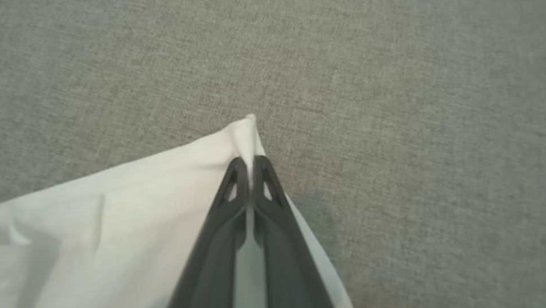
Of the surface at <512, 283> and the surface at <205, 8>, the one in front from the camera's view is the surface at <512, 283>.
Measured from the camera, the white sleeve at <102, 234> is 10.1 cm away.
The range from the camera to the surface at <319, 83> is 12.5 cm.
The direct distance between the surface at <205, 8> and the white sleeve at <102, 234> works out to 11.2 cm.
Looking through the camera, the surface at <484, 173> is about 11.9 cm away.
The distance between the lens and the surface at <536, 81> is 13.6 cm.
In the real scene, the surface at <484, 173> and the surface at <536, 81> are separated by 5.8 cm, point to point.
